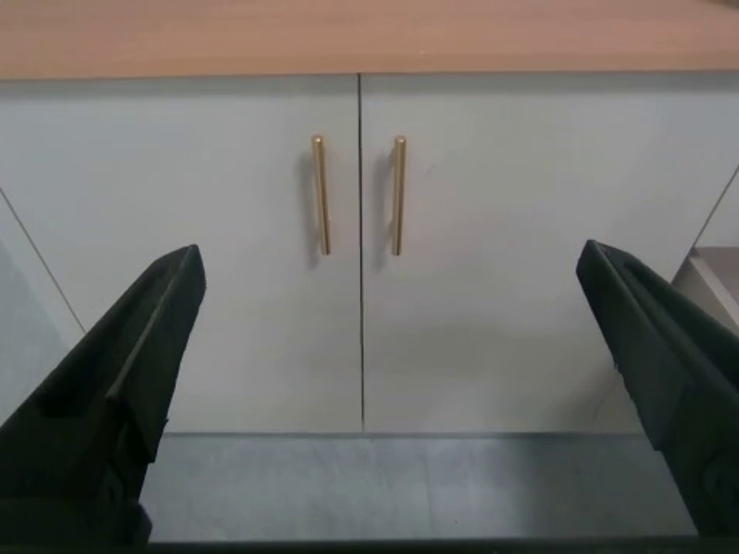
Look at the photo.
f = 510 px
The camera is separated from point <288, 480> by 96.6 cm.
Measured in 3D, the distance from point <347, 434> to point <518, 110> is 74.1 cm.
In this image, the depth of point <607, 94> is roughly 48.2 cm.
